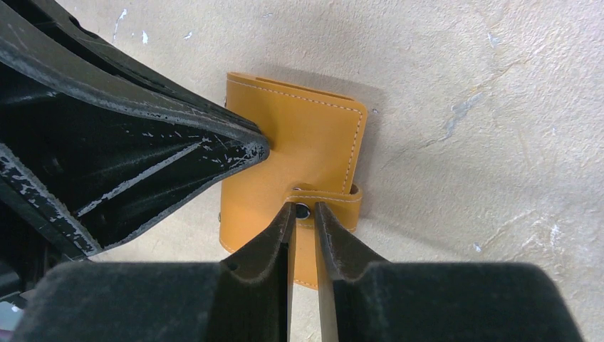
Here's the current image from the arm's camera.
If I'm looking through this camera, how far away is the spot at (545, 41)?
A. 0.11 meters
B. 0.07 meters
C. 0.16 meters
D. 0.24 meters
A. 0.11 meters

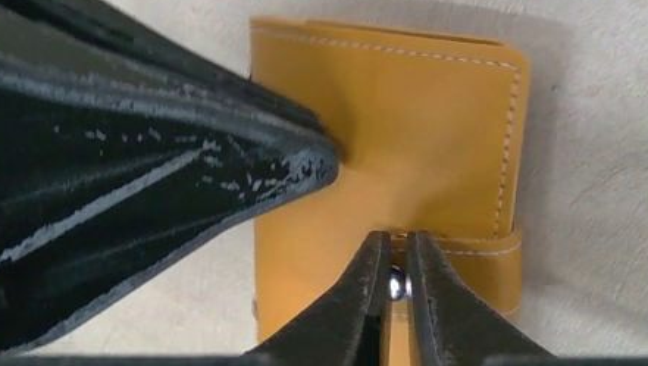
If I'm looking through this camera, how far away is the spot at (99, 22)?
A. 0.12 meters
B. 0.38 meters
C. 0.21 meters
A. 0.12 meters

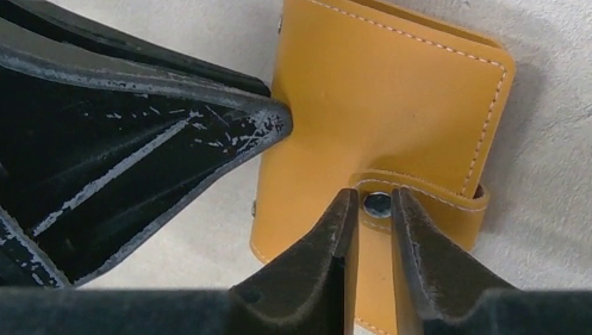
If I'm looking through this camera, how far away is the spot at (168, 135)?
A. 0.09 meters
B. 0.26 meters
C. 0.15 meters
C. 0.15 meters

